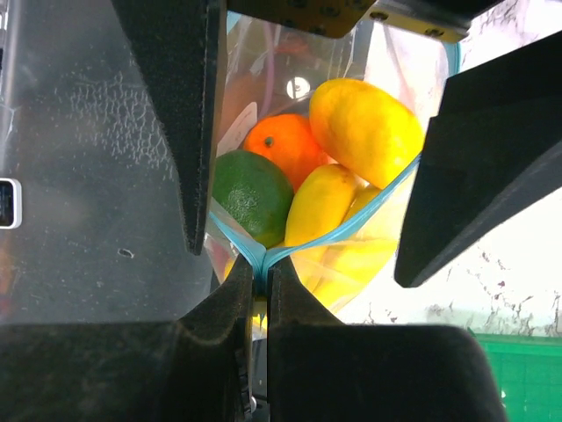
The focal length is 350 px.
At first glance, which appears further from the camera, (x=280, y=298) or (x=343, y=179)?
(x=343, y=179)

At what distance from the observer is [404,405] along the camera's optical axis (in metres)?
0.028

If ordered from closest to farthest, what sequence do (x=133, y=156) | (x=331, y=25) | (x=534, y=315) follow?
(x=331, y=25) < (x=534, y=315) < (x=133, y=156)

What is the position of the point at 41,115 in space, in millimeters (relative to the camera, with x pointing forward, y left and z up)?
(515, 367, 148)

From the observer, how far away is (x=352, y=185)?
216 mm

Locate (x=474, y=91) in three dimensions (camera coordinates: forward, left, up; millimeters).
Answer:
(106, -60, 38)

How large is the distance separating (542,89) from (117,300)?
0.547 metres

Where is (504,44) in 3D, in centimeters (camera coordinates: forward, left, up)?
(40.1, -26.0, 19.9)

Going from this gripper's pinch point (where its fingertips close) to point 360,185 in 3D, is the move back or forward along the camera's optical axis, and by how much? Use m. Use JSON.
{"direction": "forward", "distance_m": 0.069}

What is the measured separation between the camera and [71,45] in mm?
500

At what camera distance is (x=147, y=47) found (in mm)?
64

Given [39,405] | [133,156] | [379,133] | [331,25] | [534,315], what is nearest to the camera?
[39,405]

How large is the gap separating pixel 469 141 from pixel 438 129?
18 mm

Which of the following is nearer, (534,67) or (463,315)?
(534,67)

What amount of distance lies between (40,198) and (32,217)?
34mm

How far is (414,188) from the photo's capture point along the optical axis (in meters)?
0.127

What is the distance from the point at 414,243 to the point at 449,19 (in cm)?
7.4

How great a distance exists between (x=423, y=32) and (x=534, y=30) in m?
0.403

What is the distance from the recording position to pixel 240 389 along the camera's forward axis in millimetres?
61

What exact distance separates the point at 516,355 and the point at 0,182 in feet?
2.476

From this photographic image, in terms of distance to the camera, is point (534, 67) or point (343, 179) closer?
point (534, 67)

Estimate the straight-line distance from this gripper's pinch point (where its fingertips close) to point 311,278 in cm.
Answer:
4.7

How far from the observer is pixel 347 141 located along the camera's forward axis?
0.213 metres

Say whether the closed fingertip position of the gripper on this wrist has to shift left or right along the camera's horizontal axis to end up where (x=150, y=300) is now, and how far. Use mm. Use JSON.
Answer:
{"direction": "left", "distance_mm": 187}

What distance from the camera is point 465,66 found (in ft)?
1.337

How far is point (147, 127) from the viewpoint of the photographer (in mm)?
483

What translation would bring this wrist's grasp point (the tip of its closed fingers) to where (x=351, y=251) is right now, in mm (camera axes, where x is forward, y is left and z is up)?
(44, -44, -1)
